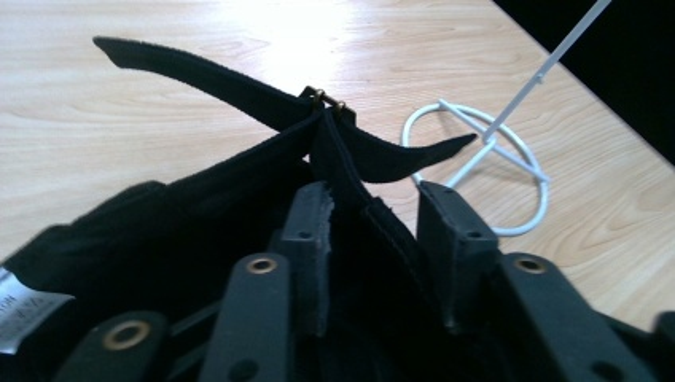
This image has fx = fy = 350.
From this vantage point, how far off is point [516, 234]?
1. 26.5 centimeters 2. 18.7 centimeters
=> 1. 26.5 centimeters
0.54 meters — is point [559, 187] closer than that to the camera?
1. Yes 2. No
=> 1. Yes
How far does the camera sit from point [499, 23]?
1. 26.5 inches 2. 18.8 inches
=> 2. 18.8 inches
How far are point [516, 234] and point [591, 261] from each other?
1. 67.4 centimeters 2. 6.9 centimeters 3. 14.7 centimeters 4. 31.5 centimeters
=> 2. 6.9 centimeters
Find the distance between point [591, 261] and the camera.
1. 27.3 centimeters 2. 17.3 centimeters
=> 1. 27.3 centimeters
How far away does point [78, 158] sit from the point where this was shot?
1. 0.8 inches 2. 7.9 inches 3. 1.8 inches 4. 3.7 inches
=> 2. 7.9 inches
